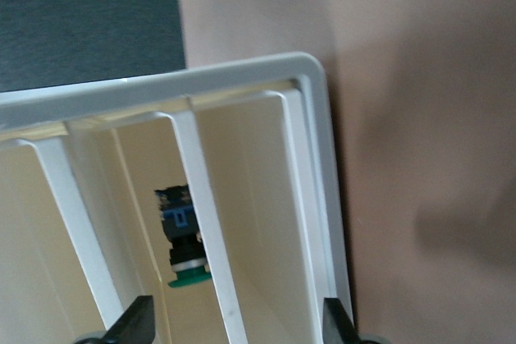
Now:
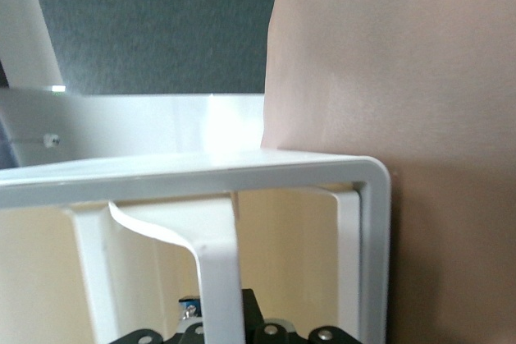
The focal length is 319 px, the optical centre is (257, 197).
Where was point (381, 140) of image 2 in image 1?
[310, 46]
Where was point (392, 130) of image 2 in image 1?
[319, 32]
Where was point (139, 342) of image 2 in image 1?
on the gripper
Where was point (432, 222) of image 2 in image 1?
[365, 97]
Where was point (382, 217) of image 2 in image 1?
[323, 107]
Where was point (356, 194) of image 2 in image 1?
[297, 91]
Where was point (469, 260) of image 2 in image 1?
[398, 113]
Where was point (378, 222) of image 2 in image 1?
[321, 113]
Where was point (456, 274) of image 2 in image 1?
[390, 131]
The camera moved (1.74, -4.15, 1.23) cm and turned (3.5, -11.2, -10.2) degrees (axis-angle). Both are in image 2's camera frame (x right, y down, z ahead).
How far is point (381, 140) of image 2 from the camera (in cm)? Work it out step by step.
Same point in image 1: (310, 46)
Lens distortion: small
Without the rotation = (310, 46) rotated by (-3.5, 11.2, 10.2) degrees = (400, 78)
Shift in y = 78 - 140 = -62 px
Pixels from centre = 78 - 197 = -119 px
Depth = (focal length · move down - pixels from centre · move ahead) / shift = (319 · (-4.15) - (-119) · 1.23) / (-62) = (-1323.85 - (-146.37)) / (-62) = -1177.48 / (-62) = 19.0 cm
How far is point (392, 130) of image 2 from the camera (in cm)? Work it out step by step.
Same point in image 1: (319, 32)
Lens distortion: small
Without the rotation = (319, 32) rotated by (-3.5, 11.2, 10.2) degrees = (412, 65)
Shift in y = 65 - 130 = -65 px
Pixels from centre = 65 - 197 = -132 px
Depth = (focal length · move down - pixels from centre · move ahead) / shift = (319 · (-4.15) - (-132) · 1.23) / (-65) = (-1323.85 - (-162.36)) / (-65) = -1161.49 / (-65) = 17.9 cm
